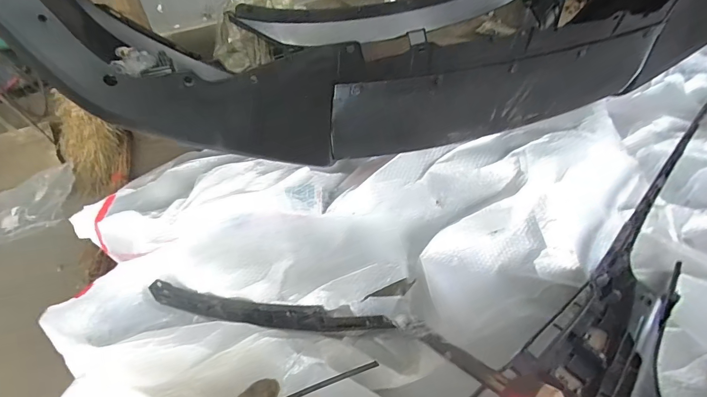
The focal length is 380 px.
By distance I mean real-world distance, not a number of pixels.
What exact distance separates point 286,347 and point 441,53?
0.663 metres

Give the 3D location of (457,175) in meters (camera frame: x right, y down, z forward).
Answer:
(0.260, -0.057, 0.945)

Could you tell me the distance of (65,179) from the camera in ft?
3.867

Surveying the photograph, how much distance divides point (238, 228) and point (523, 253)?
720mm

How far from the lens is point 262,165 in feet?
3.368

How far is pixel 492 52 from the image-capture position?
0.760 meters

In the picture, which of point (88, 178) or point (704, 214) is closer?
point (704, 214)

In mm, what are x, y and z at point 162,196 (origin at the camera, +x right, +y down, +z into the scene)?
(-538, -6, 1065)

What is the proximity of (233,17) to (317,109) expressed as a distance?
500 millimetres

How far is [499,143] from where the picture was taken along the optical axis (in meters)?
0.937

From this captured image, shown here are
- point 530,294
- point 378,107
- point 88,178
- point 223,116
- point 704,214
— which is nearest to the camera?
point 223,116

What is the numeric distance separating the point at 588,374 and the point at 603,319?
0.182 meters

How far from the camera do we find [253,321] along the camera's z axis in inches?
33.67

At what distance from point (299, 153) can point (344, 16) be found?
0.566m

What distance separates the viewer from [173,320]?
36.02 inches

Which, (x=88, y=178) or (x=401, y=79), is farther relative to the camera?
(x=88, y=178)

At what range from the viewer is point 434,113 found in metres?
0.832

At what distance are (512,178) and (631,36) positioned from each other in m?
0.416

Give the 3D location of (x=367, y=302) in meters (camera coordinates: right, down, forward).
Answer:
(0.033, 0.237, 0.857)

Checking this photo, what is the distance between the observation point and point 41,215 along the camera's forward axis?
1.136 m

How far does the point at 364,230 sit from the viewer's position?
1021mm

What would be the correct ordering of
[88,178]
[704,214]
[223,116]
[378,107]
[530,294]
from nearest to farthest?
1. [223,116]
2. [378,107]
3. [530,294]
4. [704,214]
5. [88,178]
